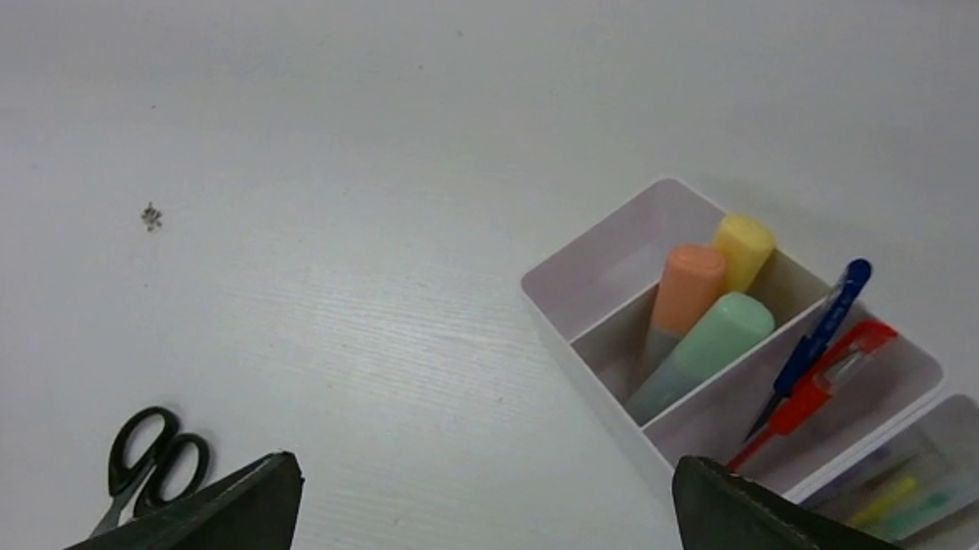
Compute the distance along the gripper's forward axis from the finger tips to the black-handled scissors located at (170,445). Round it. Reply in plain English.
=> About 15 cm, forward only.
How big is the sideways gap from the hand to the black-handled scissors located at (170,445), and which way? Round it. Reply in plain English.
=> 19 cm left, roughly.
